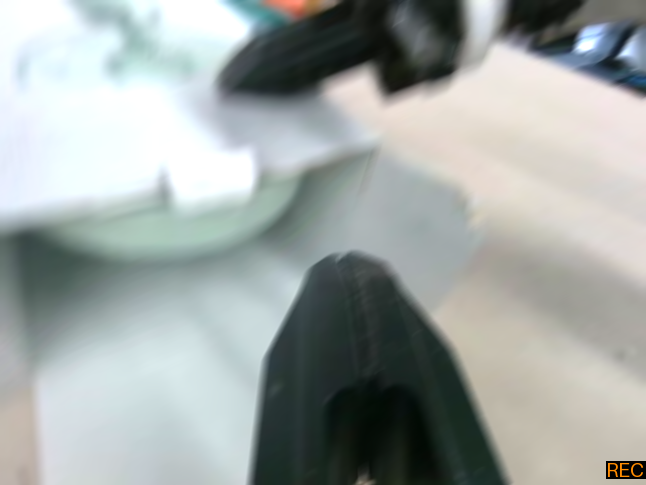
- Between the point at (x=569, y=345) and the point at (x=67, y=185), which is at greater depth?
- The point at (x=569, y=345) is deeper.
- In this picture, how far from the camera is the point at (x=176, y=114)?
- About 0.165 meters from the camera.
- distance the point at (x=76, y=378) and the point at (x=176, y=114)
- About 0.118 meters, straight-line.
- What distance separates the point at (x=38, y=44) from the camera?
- About 0.192 meters from the camera.
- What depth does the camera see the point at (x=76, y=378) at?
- Estimated at 0.164 meters.
